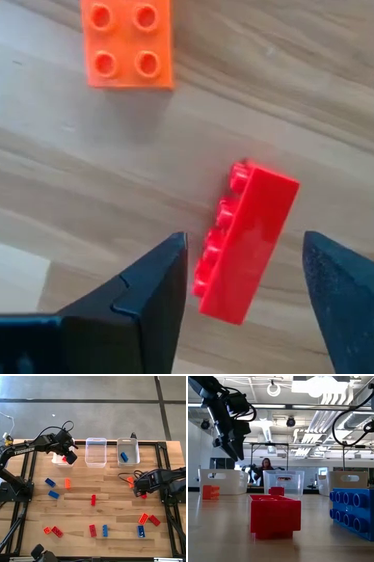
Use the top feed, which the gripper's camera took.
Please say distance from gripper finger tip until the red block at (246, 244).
approximately 24 millimeters

